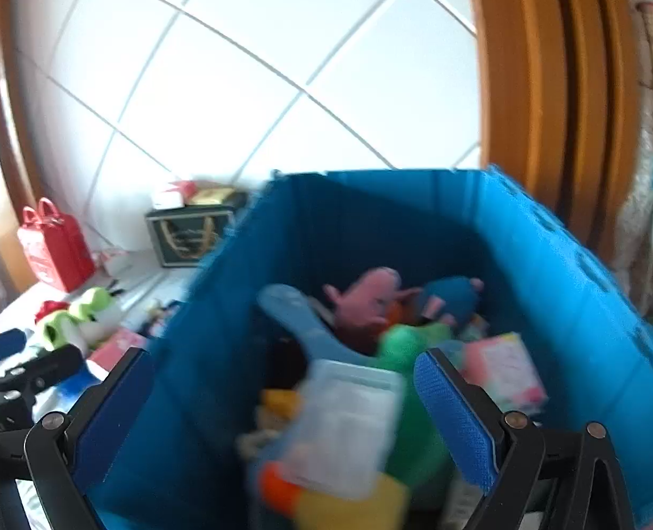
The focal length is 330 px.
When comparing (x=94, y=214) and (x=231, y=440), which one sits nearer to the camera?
(x=231, y=440)

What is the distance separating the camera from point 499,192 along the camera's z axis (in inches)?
18.57

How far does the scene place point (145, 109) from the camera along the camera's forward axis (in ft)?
2.527

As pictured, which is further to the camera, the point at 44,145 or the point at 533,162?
the point at 44,145

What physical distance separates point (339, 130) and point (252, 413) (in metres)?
0.688

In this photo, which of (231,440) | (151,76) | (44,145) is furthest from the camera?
(44,145)

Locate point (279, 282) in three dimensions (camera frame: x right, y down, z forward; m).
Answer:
(-0.069, 0.026, 0.481)

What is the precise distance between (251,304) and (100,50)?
3.142ft

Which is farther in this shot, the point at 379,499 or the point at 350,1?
the point at 350,1

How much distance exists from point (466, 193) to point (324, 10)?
0.547 m

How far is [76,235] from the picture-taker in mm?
764

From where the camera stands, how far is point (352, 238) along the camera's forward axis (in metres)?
0.612

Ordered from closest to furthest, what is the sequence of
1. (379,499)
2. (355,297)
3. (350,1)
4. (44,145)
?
(379,499), (355,297), (350,1), (44,145)

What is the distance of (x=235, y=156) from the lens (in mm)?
842

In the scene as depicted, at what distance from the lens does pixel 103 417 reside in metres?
0.068

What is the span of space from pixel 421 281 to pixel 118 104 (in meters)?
0.969

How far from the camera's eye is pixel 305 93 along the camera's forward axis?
0.739 m

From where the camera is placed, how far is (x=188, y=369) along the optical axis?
0.763 feet

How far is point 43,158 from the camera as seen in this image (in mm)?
851

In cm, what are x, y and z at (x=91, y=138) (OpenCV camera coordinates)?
(-76.4, -42.1, 81.8)

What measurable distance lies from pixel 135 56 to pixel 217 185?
1.579 feet

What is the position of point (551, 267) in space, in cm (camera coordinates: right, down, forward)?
(26.7, 0.5, 32.2)

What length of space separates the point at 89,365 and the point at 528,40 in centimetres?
115.3
